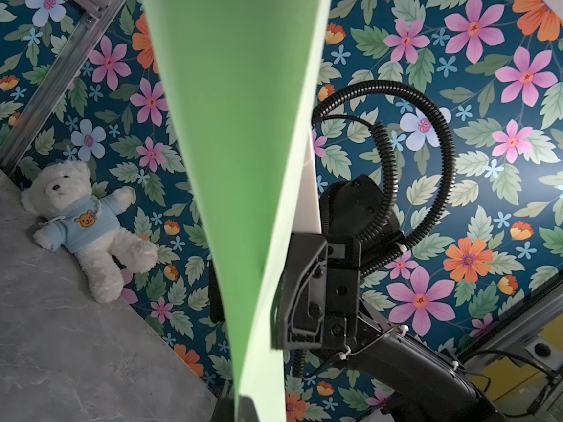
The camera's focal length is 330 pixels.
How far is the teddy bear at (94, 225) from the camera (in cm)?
68.8
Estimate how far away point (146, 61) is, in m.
0.70
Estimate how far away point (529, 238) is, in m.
0.63
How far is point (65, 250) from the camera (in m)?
0.72
